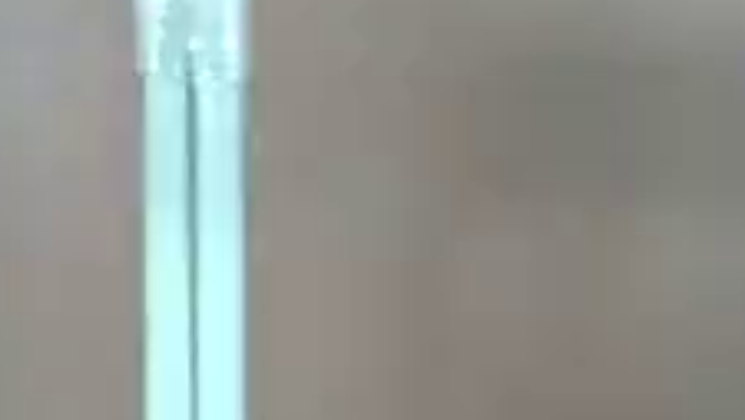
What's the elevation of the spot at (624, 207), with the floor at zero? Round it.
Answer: approximately 0 centimeters
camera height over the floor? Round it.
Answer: approximately 26 centimeters
